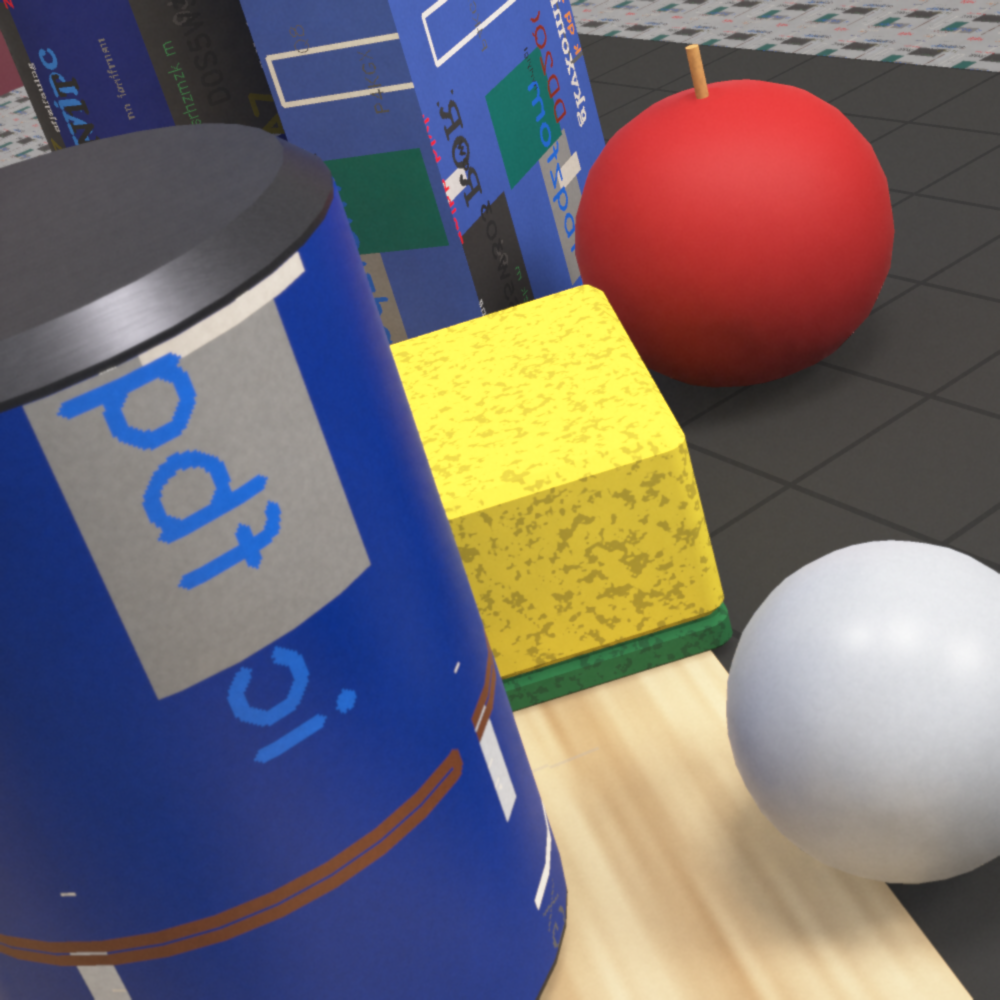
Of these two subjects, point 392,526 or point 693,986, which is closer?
point 392,526

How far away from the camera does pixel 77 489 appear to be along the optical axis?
0.496ft

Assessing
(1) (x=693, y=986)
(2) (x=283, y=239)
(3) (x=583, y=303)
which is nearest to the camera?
(2) (x=283, y=239)

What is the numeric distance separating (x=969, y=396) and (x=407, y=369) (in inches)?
4.30

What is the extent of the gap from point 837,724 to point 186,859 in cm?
7.5

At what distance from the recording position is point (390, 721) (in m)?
0.18

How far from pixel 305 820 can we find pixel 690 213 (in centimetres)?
17.1

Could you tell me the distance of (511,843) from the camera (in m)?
0.20

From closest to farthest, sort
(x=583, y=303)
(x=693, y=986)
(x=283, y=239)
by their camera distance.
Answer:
(x=283, y=239), (x=693, y=986), (x=583, y=303)

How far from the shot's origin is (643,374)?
270 mm

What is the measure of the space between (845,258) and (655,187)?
1.52 inches

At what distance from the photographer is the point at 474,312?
1.168 ft

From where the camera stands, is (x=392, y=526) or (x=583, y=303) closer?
(x=392, y=526)

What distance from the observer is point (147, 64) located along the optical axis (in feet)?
1.24

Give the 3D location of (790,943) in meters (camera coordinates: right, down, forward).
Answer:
(0.037, 0.056, 0.209)

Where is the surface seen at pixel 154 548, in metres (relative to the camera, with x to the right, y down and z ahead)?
(-0.033, 0.005, 0.156)

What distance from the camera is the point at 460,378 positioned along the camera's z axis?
0.29m

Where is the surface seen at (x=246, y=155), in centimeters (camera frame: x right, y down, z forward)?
(-2.7, -3.7, 17.9)

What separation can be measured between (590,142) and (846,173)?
0.11m

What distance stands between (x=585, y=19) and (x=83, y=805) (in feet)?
11.90

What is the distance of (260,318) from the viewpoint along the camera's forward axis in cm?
15.8

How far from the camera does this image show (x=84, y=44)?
376 millimetres

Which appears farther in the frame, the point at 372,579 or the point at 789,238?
the point at 789,238
